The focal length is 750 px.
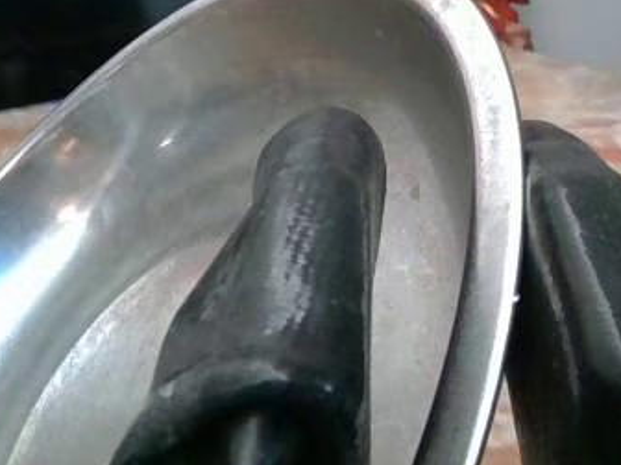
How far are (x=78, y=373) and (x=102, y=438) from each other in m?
0.03

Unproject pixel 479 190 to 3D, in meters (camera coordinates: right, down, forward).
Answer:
(0.018, -0.004, 0.075)

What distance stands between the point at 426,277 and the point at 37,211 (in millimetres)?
136

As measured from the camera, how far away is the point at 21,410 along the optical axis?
7.70 inches

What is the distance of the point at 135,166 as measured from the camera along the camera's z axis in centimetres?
20.9

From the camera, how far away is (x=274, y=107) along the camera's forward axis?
7.16 inches

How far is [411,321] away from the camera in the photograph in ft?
0.37

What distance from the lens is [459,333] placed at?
67 mm

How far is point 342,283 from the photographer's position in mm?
63

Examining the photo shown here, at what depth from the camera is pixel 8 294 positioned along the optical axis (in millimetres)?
211

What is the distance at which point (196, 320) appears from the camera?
6.5 cm

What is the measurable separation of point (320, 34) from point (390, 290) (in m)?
0.07

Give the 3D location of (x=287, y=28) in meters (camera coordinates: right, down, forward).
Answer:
(-0.005, -0.047, 0.171)

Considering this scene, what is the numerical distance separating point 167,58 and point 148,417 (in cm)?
14.6

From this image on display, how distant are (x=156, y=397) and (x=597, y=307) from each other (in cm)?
3.8

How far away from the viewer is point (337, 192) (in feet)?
0.24

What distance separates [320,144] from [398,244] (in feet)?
0.15

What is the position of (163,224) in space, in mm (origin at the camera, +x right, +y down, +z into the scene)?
(-38, -2, 201)
